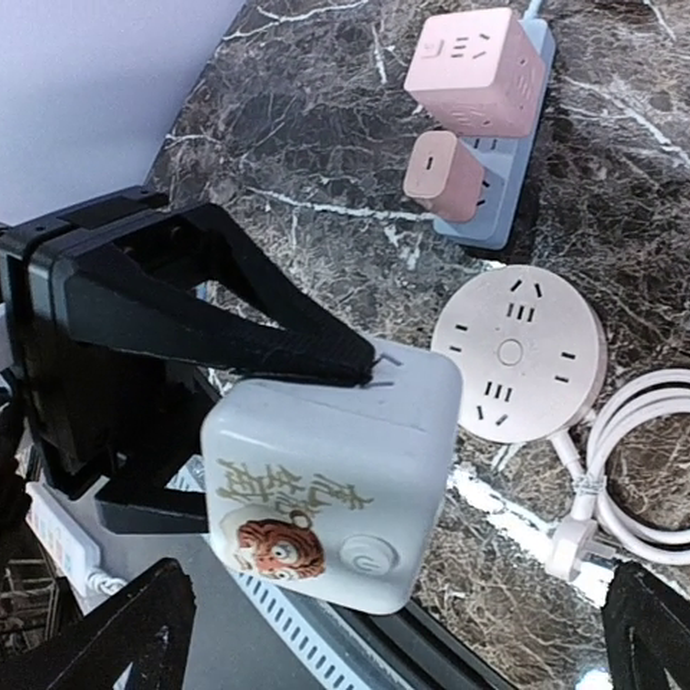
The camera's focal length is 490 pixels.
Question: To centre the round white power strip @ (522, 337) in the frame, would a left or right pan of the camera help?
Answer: right

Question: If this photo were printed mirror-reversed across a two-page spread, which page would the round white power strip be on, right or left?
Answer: left

